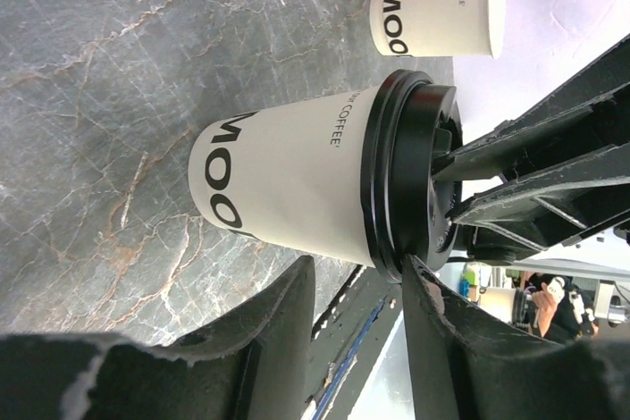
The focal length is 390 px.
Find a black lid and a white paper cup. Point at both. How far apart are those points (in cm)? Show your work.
Black lid: at (415, 120), depth ≈ 13.7 cm
White paper cup: at (438, 27), depth ≈ 33.2 cm
Difference across the image ≈ 13.8 cm
Depth difference = 33.2 - 13.7 = 19.5 cm
Distance = √(difference across the image² + depth difference²) = √(13.8² + 19.5²) = 23.9 cm
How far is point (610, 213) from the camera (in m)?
0.18
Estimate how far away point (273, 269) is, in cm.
25.5
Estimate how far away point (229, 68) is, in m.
0.21
